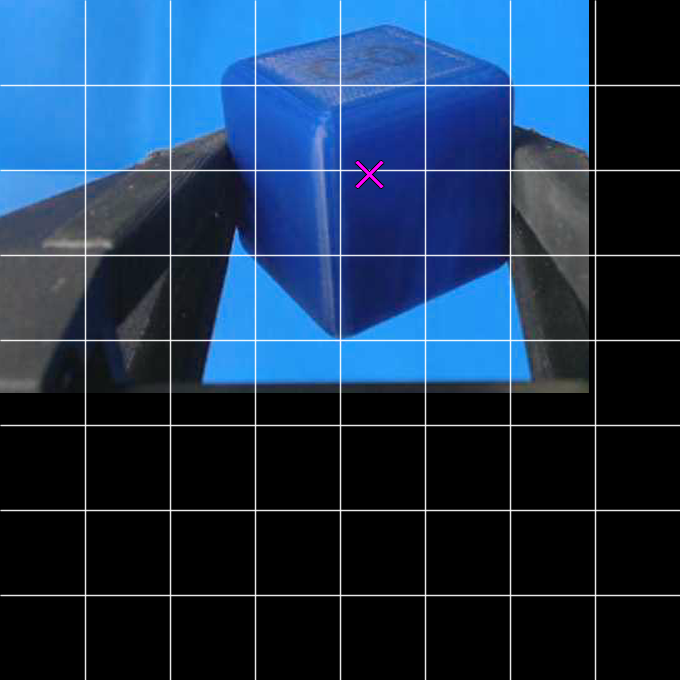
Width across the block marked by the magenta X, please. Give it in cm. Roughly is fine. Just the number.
4

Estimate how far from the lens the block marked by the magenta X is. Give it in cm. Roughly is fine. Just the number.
12

